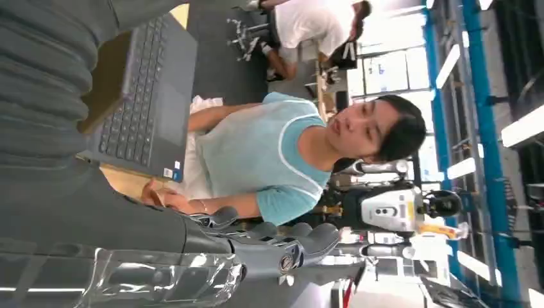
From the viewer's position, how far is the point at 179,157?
2.058ft

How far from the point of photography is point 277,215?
2.505ft

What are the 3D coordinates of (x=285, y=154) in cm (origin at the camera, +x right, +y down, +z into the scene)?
(3.5, -0.5, 77.2)

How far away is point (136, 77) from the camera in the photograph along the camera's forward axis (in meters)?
0.506

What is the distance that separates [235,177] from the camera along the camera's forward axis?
32.12 inches

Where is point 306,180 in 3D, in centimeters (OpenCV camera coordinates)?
(9.3, 6.8, 77.0)

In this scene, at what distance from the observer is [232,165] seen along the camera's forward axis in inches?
32.17

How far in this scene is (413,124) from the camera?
61.5 centimetres

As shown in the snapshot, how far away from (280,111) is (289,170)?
17.4 cm

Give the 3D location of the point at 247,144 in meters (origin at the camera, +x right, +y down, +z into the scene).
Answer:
(-0.073, -0.035, 0.804)

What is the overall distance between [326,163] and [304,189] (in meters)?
0.094

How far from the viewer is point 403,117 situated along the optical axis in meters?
0.616

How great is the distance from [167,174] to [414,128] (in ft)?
1.790

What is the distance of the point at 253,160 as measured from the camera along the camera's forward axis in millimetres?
794

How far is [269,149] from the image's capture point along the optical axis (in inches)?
30.75

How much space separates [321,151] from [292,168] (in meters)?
0.090
